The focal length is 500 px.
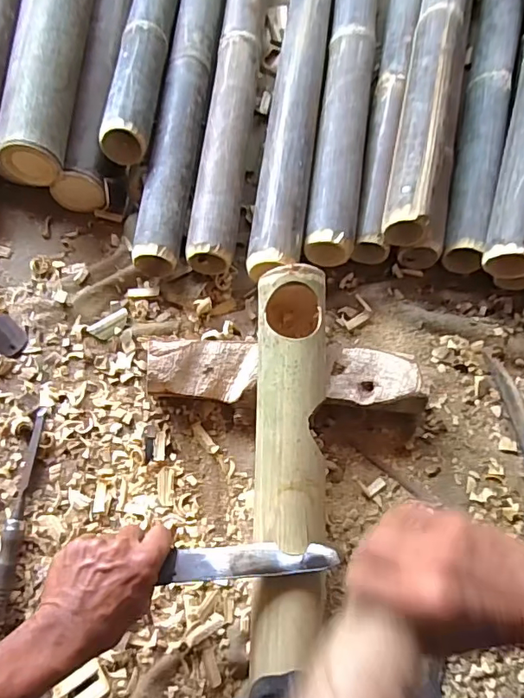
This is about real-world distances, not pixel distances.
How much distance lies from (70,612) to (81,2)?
0.753m

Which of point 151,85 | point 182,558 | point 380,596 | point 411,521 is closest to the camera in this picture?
point 380,596

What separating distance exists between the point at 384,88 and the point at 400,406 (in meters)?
0.472

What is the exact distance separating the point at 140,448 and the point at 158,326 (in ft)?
0.523

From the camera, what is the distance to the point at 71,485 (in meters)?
0.559

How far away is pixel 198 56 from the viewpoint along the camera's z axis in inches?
29.12

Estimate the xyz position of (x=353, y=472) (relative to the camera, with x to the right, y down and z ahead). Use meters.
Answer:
(0.106, 0.152, 0.610)

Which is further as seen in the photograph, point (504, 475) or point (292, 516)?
point (504, 475)

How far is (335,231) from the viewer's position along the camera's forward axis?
2.108 ft

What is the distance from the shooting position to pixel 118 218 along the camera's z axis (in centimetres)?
70.4

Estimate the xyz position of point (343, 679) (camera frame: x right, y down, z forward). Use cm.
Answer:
(5.0, 20.9, 30.5)

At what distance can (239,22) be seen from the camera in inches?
30.71

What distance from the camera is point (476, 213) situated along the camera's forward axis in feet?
2.306

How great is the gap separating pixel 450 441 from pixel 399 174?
0.332 meters

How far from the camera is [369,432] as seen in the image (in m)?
0.632

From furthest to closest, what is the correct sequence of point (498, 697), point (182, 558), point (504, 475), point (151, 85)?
point (151, 85) > point (504, 475) > point (498, 697) > point (182, 558)

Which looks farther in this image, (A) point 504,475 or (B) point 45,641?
(A) point 504,475

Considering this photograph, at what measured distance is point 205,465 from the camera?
591 mm

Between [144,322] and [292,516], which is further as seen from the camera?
[144,322]

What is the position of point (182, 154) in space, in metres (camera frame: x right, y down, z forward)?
(-0.108, -0.250, 0.677)

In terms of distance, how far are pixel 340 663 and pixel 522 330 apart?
20.78 inches

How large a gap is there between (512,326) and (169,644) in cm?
57.3

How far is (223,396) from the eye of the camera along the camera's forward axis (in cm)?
59.4
